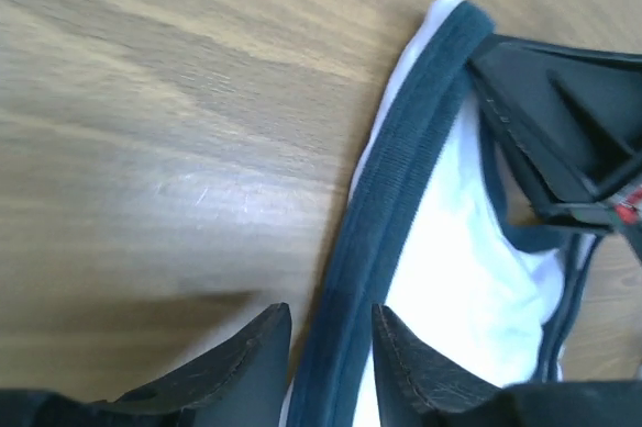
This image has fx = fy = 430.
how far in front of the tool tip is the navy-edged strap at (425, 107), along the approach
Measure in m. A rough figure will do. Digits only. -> 0.08
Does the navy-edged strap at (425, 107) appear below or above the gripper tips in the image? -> above
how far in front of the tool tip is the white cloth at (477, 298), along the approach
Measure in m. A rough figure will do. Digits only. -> 0.06
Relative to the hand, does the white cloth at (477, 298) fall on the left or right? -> right
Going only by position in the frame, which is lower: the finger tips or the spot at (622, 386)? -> the spot at (622, 386)
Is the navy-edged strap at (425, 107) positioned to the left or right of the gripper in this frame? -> right
